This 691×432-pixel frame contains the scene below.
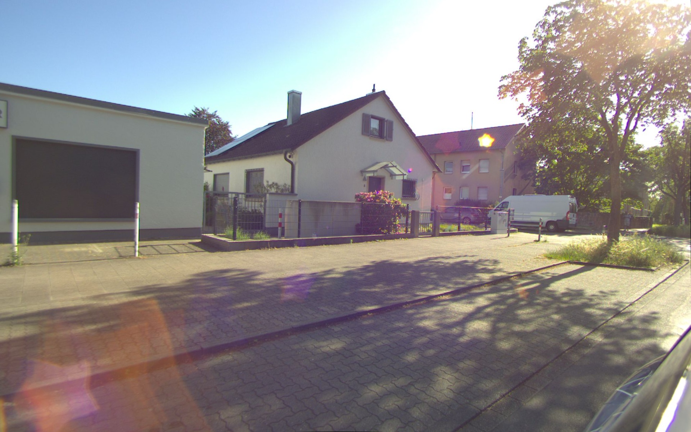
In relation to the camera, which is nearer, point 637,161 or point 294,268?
point 294,268

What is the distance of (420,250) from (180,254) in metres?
6.39

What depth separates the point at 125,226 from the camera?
9.68m

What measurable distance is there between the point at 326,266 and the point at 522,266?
4689 millimetres

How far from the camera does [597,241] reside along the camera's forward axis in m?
12.3

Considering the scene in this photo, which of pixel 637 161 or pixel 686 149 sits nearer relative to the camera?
pixel 686 149

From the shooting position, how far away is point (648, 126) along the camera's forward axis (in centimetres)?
1136

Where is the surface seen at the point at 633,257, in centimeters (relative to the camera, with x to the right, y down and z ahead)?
(814, 122, 996)

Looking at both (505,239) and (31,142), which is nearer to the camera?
(31,142)

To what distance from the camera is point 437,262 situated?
8.39 m

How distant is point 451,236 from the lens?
14.1 metres

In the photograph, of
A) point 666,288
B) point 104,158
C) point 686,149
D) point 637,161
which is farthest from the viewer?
point 637,161

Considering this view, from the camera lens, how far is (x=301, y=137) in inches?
541

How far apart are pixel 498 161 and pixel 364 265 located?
32.2 metres

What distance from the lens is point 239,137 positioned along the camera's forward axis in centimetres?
2161

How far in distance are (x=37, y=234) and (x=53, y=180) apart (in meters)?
1.30

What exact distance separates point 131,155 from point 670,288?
13.1 meters

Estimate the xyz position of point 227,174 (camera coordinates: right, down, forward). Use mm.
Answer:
(-5977, -1895, 18796)

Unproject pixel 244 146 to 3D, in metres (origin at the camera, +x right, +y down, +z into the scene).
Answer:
(-4.99, -3.27, 18.54)

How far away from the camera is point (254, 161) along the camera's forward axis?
53.1ft

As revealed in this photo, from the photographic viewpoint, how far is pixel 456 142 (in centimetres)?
3968

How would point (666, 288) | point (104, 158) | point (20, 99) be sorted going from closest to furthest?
point (666, 288) → point (20, 99) → point (104, 158)

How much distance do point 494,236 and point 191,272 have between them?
41.4ft
